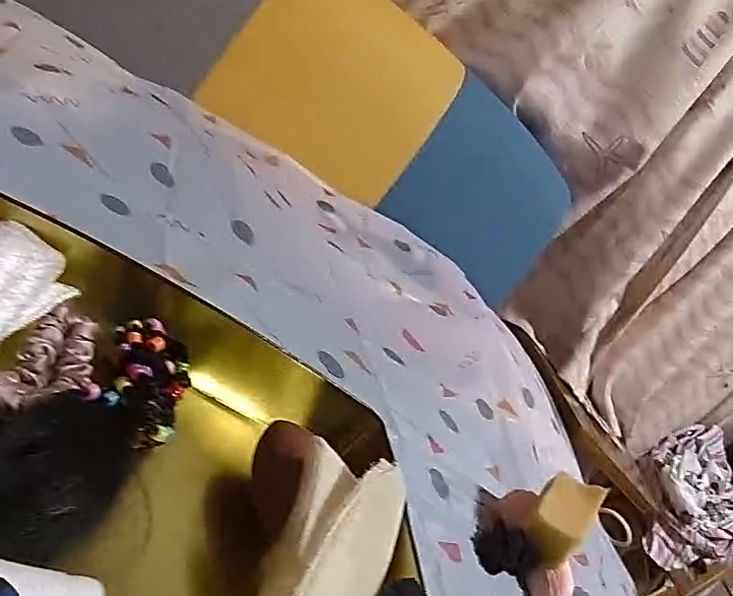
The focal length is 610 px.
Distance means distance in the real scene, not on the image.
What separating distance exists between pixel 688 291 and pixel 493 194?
666 millimetres

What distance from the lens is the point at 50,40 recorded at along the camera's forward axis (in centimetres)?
64.2

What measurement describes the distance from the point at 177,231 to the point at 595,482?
126.5 cm

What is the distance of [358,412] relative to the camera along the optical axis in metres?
0.378

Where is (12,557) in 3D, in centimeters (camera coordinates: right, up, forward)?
(-12.4, -9.1, 17.4)

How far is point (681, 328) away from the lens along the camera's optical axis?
1.522 metres

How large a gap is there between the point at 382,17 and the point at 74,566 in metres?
1.063

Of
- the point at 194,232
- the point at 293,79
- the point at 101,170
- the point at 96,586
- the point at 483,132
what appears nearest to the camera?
the point at 96,586

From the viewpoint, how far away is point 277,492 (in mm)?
285

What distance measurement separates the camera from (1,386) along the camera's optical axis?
0.210 m

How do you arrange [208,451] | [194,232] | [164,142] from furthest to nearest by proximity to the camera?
[164,142] > [194,232] > [208,451]

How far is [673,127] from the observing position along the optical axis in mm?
1255

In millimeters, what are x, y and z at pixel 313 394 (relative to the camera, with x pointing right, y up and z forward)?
(-32, -59, 369)

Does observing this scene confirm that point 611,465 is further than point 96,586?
Yes

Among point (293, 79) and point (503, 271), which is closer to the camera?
point (293, 79)

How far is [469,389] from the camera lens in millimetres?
763

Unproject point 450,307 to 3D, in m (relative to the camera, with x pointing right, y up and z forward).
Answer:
(0.126, -0.012, 0.897)

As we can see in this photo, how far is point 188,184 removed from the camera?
1.946 feet

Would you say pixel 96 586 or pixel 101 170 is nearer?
pixel 96 586

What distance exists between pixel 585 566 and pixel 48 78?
83.2 cm

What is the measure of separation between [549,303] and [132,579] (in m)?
1.394

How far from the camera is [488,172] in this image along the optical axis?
3.909 feet

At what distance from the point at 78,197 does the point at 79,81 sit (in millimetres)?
234
